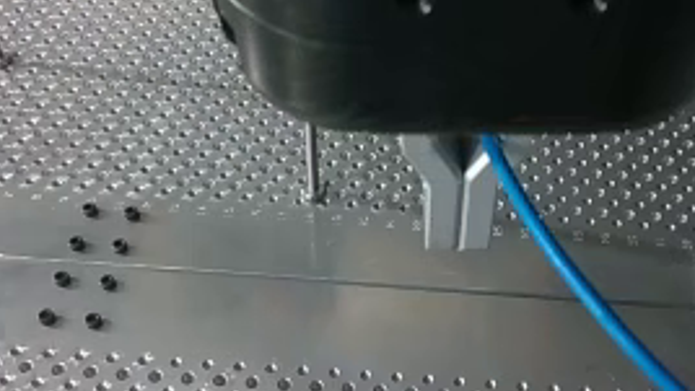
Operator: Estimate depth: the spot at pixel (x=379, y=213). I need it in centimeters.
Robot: 58.8
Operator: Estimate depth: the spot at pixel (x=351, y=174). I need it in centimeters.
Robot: 61.2
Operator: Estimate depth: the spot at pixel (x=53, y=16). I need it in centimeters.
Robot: 73.3
